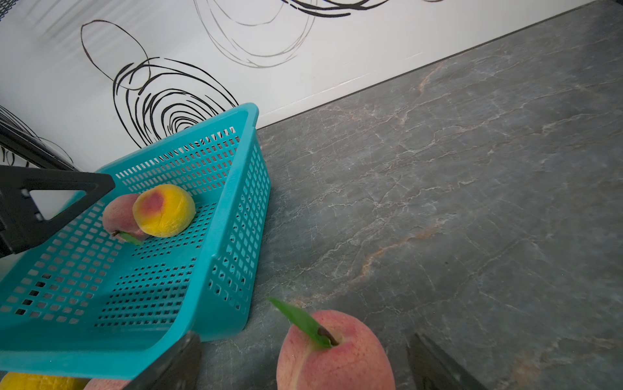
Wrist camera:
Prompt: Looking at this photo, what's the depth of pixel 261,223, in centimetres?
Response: About 27.2 centimetres.

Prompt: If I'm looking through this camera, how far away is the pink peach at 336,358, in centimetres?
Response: About 12.2 centimetres.

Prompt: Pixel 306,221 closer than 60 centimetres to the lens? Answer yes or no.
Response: Yes.

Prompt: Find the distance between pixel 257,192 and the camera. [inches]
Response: About 10.3 inches.

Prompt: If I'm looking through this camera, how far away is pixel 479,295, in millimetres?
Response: About 164 millimetres.

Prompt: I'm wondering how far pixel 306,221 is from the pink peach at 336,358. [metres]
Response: About 0.158 metres.

